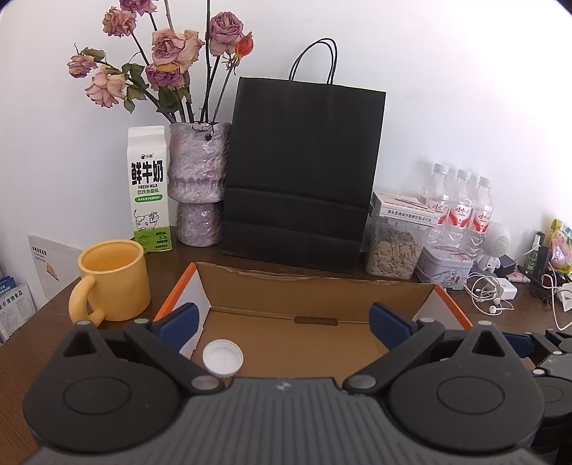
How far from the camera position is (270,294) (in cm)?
33.6

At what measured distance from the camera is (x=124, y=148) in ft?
1.859

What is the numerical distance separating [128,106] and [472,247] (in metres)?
0.762

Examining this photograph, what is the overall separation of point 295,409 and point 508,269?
2.380ft

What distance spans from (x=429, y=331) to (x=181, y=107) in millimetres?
480

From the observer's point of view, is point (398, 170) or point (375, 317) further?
point (398, 170)

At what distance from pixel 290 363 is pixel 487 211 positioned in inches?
20.70

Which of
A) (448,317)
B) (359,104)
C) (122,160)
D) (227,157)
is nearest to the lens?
(448,317)

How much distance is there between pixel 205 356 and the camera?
0.821 ft

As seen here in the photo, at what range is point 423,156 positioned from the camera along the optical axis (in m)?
0.497

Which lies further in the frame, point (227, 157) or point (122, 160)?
point (122, 160)

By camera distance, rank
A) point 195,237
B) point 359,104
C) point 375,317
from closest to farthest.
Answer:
point 375,317
point 359,104
point 195,237

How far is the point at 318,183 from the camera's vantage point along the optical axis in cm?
44.0

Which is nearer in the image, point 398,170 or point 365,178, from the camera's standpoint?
point 365,178

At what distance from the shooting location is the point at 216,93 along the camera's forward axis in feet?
1.591

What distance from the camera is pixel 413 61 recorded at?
422 mm

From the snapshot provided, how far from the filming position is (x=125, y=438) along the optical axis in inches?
1.35

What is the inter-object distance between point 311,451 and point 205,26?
674 mm

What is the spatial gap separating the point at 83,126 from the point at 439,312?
3.029 feet

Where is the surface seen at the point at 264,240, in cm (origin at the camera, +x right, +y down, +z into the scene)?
(-3.6, 0.3, 48.9)

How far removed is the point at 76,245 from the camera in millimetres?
706

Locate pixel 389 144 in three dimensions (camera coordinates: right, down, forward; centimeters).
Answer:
(21.7, -19.6, 50.1)

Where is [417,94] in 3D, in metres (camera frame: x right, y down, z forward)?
(0.279, -0.302, 0.449)
